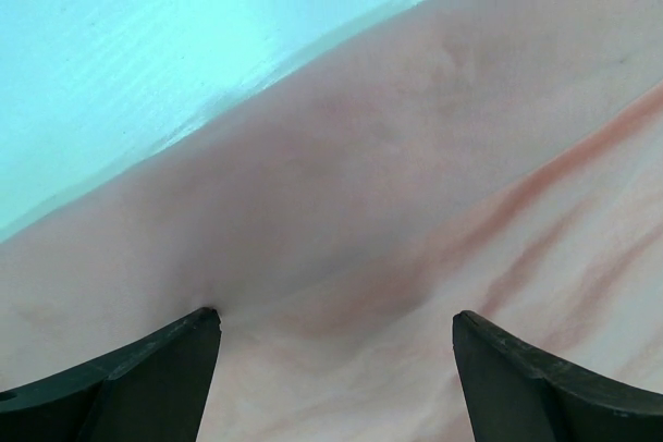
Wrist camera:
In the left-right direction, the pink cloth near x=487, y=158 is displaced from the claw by 5 cm right.
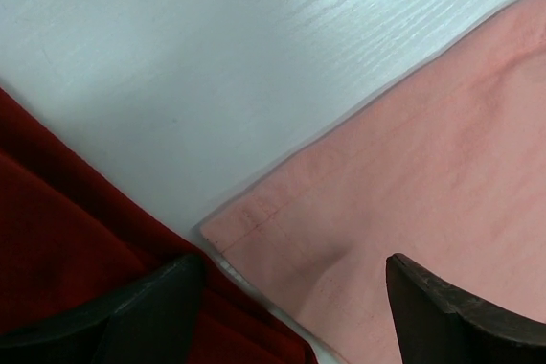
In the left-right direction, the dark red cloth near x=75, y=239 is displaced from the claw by 7 cm left.
